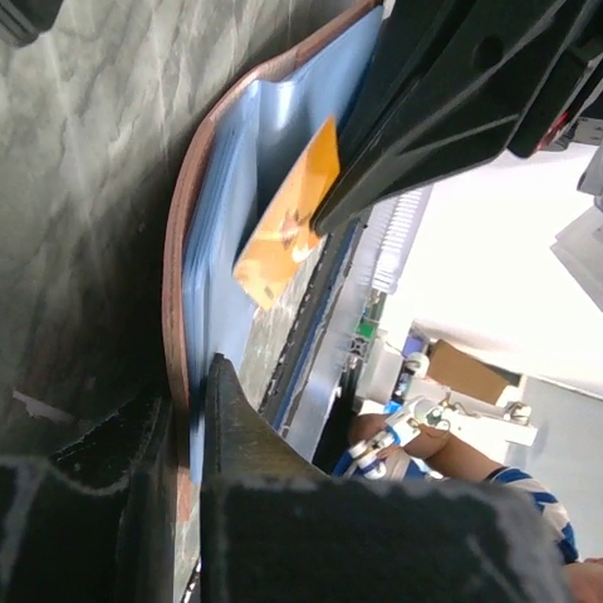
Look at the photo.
From the jaws, how far left or right is the orange-gold credit card at (283,241)?
A. right: 2.7 cm
B. left: 2.7 cm
A
In gripper-forward terms, how far away is the orange-gold credit card at (283,241) from the tips?
A. 11.3 cm
B. 5.4 cm
B
